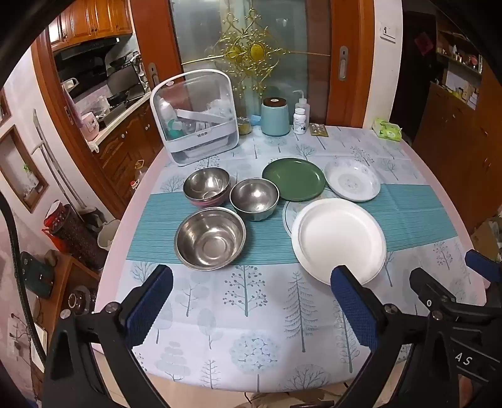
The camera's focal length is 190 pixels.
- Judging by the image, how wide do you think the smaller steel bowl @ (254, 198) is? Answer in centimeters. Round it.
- 11 centimeters
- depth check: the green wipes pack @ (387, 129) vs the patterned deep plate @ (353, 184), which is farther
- the green wipes pack
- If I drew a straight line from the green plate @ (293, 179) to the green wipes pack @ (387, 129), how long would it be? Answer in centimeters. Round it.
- 59 centimeters
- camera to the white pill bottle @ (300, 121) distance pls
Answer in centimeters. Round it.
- 65 centimeters
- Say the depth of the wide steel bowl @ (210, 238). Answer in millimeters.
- 426 millimeters
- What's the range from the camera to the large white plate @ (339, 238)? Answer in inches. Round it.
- 16 inches
